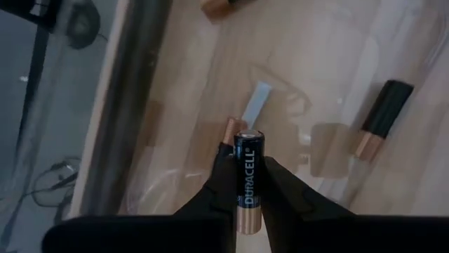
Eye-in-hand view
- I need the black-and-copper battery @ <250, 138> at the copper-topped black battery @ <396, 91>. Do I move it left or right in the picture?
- right
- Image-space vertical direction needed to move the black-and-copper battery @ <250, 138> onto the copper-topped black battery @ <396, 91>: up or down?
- up
